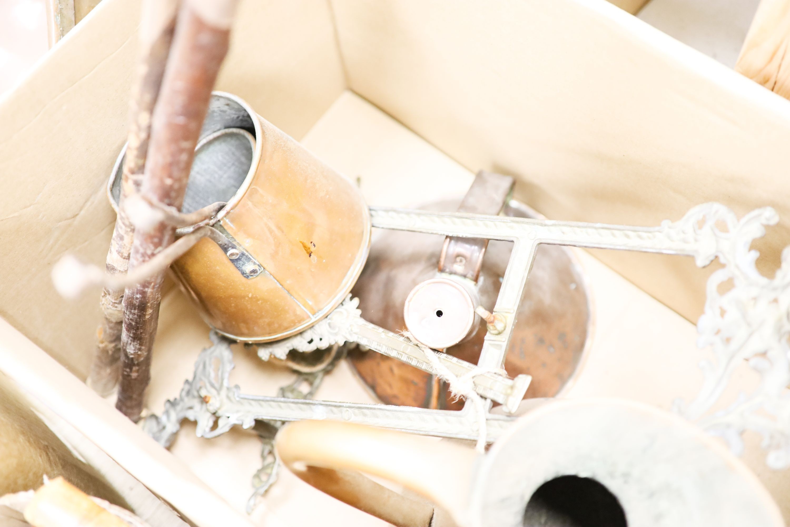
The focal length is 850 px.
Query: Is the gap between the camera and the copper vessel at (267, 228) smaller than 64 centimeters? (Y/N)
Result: Y
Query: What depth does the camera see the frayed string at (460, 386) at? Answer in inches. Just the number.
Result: 19.1
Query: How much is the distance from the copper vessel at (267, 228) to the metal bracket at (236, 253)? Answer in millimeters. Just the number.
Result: 22
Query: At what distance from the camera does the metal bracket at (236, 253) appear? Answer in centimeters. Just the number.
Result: 47.2
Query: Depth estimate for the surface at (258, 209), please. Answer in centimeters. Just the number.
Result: 46.8
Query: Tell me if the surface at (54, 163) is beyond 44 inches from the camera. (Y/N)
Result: N
